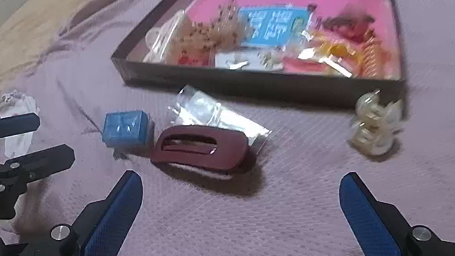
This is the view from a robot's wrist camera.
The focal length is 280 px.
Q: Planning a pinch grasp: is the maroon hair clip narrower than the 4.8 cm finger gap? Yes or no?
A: Yes.
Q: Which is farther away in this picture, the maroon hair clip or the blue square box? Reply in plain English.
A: Out of the maroon hair clip and the blue square box, the one further from the camera is the blue square box.
